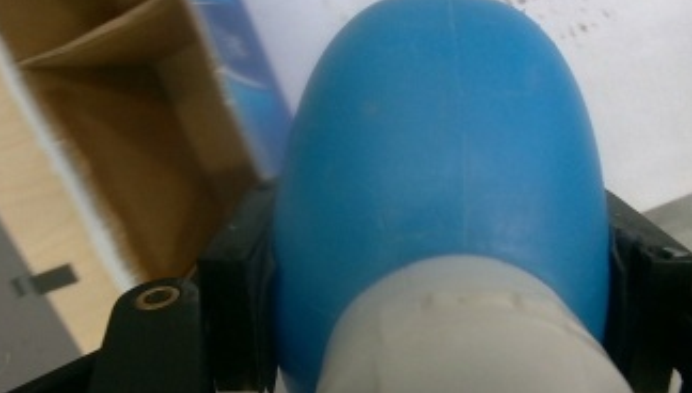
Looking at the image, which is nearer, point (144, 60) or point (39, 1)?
point (39, 1)

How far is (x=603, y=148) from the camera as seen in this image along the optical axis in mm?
410

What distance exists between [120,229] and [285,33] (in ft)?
0.694

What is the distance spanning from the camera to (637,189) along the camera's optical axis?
419 millimetres

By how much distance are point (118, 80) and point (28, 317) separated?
116.0cm

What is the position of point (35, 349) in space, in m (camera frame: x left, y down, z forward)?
(0.793, 0.390, 1.257)

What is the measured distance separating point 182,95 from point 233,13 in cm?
10.5

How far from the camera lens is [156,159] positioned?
1.157 feet

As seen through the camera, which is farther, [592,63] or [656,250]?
[592,63]

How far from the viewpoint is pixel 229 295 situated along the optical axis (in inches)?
2.92

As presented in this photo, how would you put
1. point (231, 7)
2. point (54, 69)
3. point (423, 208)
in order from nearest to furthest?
1. point (423, 208)
2. point (54, 69)
3. point (231, 7)

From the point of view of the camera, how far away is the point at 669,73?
1.280ft

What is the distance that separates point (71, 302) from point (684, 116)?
62.2cm

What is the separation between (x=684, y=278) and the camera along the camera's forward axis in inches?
2.72

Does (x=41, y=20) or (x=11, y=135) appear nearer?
(x=41, y=20)

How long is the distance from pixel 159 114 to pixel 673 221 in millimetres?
592

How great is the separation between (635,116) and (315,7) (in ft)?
0.996

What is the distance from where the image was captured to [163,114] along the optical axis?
1.276ft

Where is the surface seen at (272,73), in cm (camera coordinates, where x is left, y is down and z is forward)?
(6.2, -10.5, 39.8)

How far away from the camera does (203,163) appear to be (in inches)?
16.54

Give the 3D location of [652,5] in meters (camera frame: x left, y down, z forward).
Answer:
(-0.267, -0.166, 0.376)

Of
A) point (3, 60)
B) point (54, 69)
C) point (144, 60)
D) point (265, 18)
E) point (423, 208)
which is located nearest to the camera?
point (423, 208)

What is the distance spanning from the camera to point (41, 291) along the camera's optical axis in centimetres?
49.0
